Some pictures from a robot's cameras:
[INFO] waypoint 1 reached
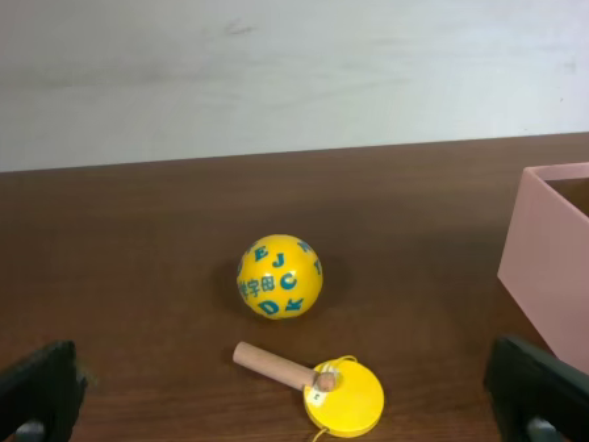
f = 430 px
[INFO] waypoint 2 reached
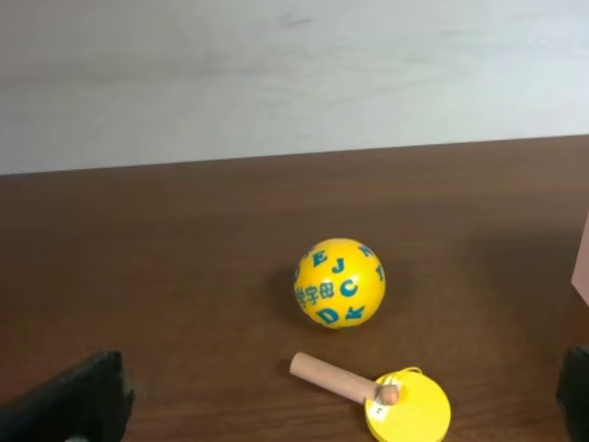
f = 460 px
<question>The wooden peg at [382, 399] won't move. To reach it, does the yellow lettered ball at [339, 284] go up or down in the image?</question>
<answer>Down</answer>
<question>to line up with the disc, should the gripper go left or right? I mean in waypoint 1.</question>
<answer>Right</answer>
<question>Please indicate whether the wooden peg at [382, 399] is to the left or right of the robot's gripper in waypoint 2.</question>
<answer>Right</answer>
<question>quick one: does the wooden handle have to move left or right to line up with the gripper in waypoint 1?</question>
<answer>Right</answer>
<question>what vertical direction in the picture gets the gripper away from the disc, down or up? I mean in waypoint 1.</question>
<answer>Up</answer>
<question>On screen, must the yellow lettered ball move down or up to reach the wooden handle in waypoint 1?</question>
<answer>Down</answer>
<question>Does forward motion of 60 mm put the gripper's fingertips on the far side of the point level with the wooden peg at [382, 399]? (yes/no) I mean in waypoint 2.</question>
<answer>No</answer>
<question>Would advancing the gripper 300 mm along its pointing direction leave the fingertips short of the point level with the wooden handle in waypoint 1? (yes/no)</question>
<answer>No</answer>
